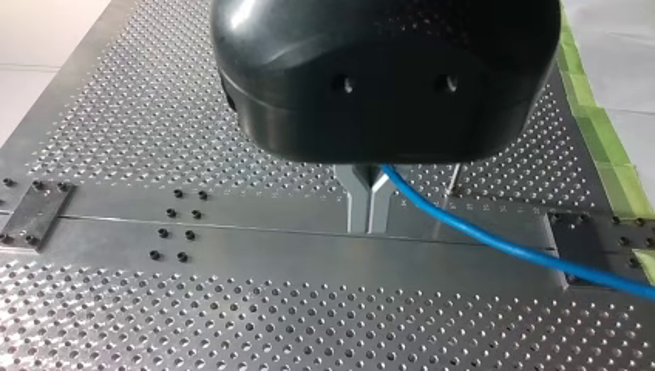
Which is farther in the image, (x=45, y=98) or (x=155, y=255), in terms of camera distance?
(x=45, y=98)

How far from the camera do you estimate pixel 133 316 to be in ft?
1.55

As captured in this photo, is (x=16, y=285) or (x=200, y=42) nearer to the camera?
(x=16, y=285)

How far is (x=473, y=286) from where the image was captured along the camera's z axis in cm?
50.3

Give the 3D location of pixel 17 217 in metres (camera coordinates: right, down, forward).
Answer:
(-0.364, 0.020, 0.544)

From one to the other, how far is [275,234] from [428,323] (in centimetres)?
19.6

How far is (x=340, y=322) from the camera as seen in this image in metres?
0.47

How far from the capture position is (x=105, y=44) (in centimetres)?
78.5

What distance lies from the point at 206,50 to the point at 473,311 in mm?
589

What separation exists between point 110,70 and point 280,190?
0.38 m

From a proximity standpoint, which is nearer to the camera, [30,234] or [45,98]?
[30,234]

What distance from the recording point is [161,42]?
31.14 inches

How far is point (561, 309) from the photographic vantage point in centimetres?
48.7

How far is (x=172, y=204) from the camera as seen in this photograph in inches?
22.30

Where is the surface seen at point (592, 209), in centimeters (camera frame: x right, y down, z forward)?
(31.7, 1.1, 57.6)

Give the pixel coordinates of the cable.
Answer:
[478, 238]

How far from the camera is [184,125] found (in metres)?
0.66

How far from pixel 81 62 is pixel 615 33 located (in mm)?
925
